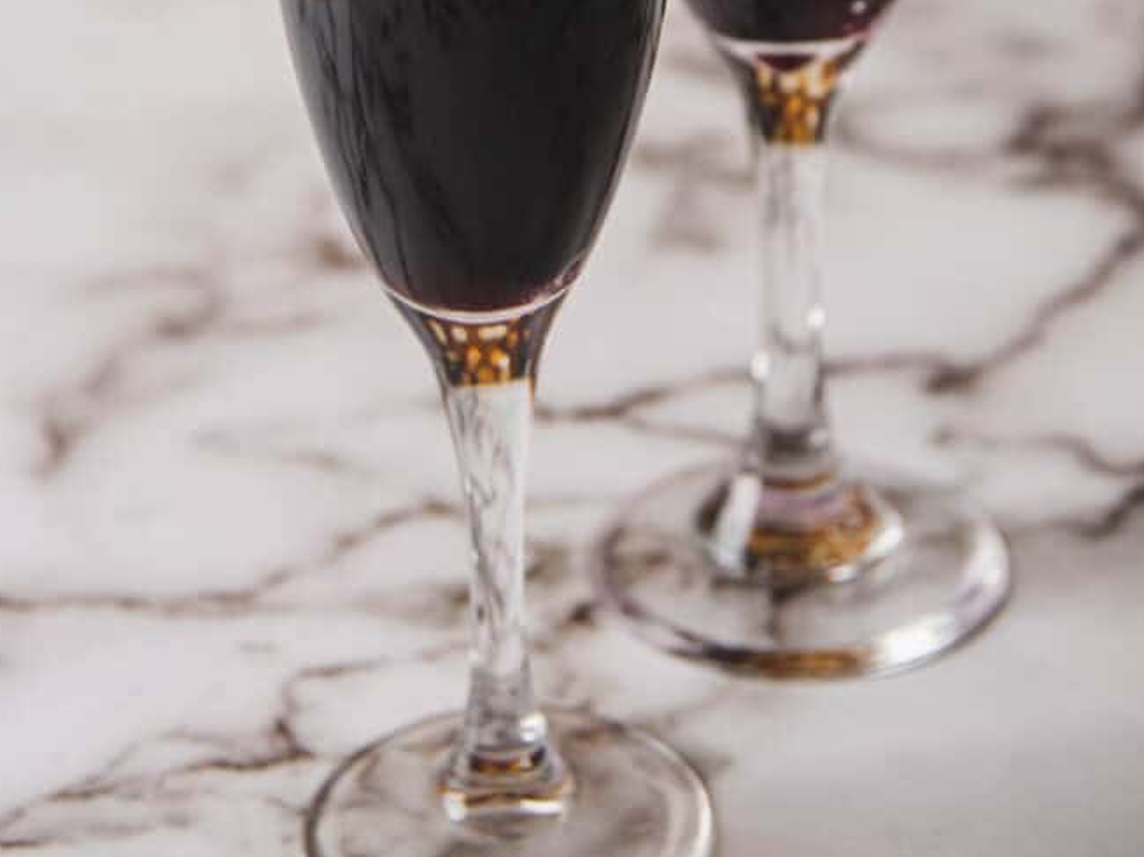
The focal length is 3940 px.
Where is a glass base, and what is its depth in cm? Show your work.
Location: (813, 603)
Edges: (598, 577), (1009, 580)
Size in the image = √((1009 - 598)² + (580 - 577)²) = 411 px
Actual size ≈ 6.3 cm
Depth = focal length × actual size / size in the image = 3940 × 6.3 / 411 = 60.4 cm
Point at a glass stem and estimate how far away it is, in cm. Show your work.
Location: (789, 333)
Edges: (776, 572), (796, 56)
Size in the image = √((796 - 776)² + (572 - 56)²) = 516 px
Actual size ≈ 8.1 cm
Depth = focal length × actual size / size in the image = 3940 × 8.1 / 516 = 61.8 cm
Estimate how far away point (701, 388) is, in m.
0.657
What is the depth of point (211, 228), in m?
0.702
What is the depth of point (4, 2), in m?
0.802
